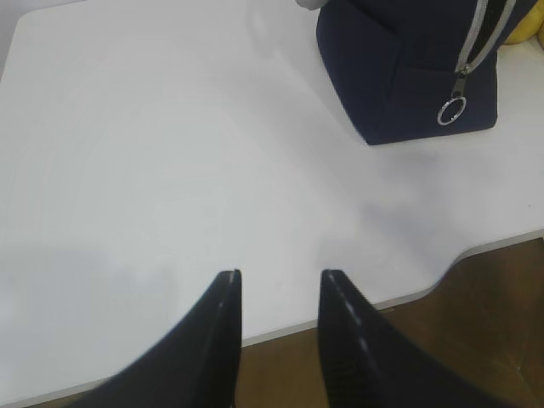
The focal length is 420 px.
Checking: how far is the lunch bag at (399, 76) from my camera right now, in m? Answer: 0.380 meters
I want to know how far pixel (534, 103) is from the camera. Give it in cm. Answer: 47.6 centimeters
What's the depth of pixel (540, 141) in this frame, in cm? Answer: 43.9 centimeters
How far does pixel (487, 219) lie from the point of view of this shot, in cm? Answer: 38.7 centimeters
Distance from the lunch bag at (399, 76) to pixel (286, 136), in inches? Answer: 5.5 inches
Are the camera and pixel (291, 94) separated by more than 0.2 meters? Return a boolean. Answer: true
